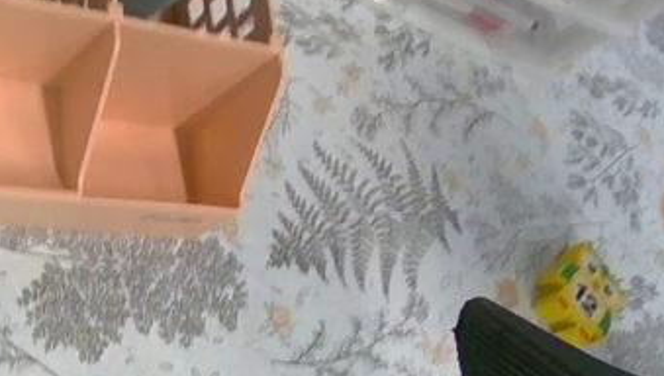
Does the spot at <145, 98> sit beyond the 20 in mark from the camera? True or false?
false
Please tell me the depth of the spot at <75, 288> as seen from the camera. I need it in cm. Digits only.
37.6
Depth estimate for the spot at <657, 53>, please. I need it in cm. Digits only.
80.4
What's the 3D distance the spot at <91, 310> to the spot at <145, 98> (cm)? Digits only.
10.5
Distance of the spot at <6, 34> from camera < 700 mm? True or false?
true
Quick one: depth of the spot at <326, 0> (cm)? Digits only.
55.4
